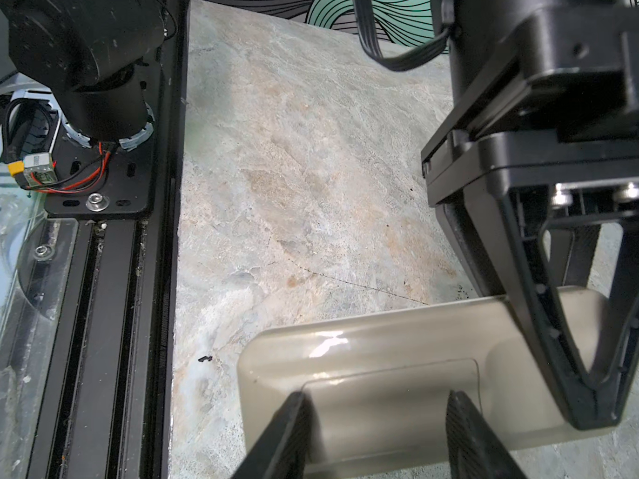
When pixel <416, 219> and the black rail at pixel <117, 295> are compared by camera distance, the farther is pixel <416, 219>.
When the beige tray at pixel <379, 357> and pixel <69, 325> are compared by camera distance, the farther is pixel <69, 325>.
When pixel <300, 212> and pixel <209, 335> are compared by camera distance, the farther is pixel <300, 212>.
